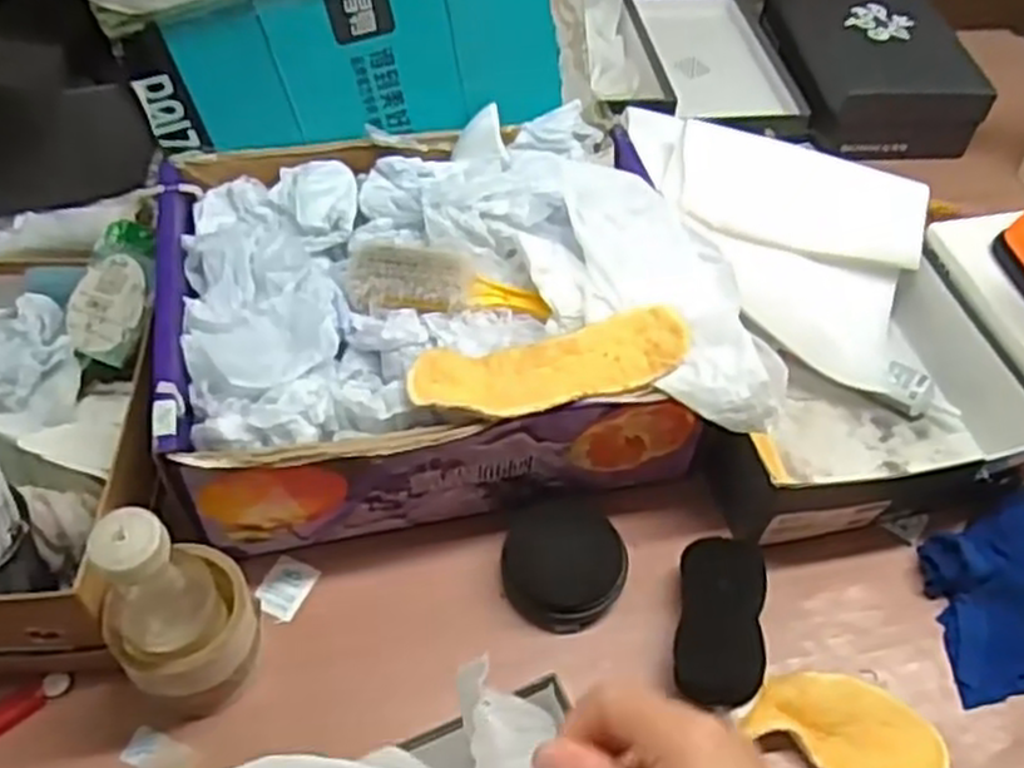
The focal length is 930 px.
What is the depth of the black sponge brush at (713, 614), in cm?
67.0
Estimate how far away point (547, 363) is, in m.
0.651
